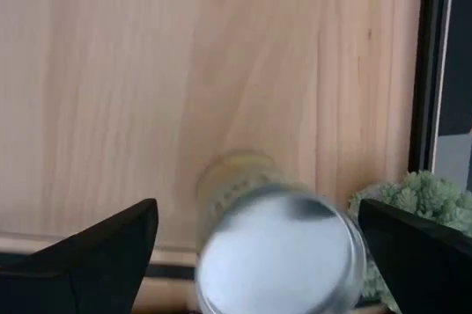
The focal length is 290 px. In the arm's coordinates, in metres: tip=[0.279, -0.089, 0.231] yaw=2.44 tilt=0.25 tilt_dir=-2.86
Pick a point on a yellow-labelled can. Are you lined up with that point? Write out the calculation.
Yellow-labelled can: pixel (273, 237)
Where the gripper would land: (263, 208)
Offset right in the picture ≈ 0.003 m
Offset up in the picture ≈ -0.012 m
Picture right, in the arm's axes = (cos(yaw), sin(yaw)) = (cos(2.44), sin(2.44)) = (-0.764, 0.645)
Picture up, in the arm's axes = (-sin(yaw), cos(yaw)) = (-0.645, -0.764)
Move = offset right · picture right + offset up · picture up = 0.003 · (-0.764, 0.645) + (-0.012) · (-0.645, -0.764) = (0.005, 0.011) m
Goal = tip + move = (0.279, -0.089) + (0.005, 0.011) = (0.284, -0.078) m
Length of the move = √(0.005² + 0.011²) = 0.012 m
Lined up (within 0.02 m)? 0.012 < 0.02, so yes
